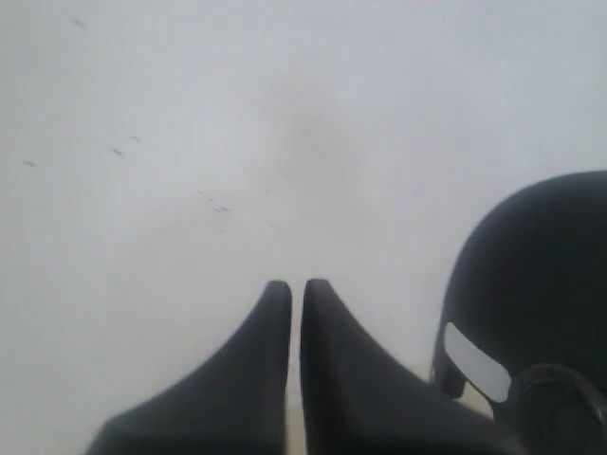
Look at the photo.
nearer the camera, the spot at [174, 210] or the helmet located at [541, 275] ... The helmet located at [541, 275]
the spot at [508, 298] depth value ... 9.7 inches
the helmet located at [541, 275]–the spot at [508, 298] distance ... 0.8 inches
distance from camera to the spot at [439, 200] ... 23.8 inches
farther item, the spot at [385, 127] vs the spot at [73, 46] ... The spot at [385, 127]
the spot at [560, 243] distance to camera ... 9.3 inches
